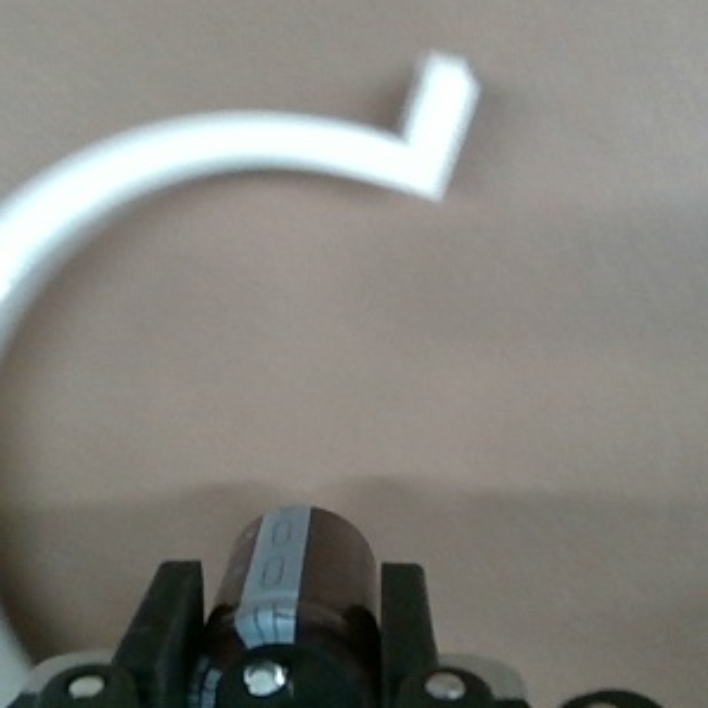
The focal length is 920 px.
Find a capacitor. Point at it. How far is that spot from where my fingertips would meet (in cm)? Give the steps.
Where the fingertips would meet: pixel (288, 650), depth: about 16.4 cm
Capacitor: pixel (287, 666), depth: about 13.1 cm
Forward = object depth - fingertip depth = 13.1 - 16.4 = -3.3 cm
Right of the fingertips: about 0.2 cm
Down from the fingertips: about -1.0 cm
Total distance = sqrt(forward^2 + right^2 + down^2) = sqrt((-3.3)^2 + 0.2^2 + (-1.0)^2) = 3.5 cm
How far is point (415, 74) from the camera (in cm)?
20.0
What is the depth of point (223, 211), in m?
0.20
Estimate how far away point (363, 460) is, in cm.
20.7
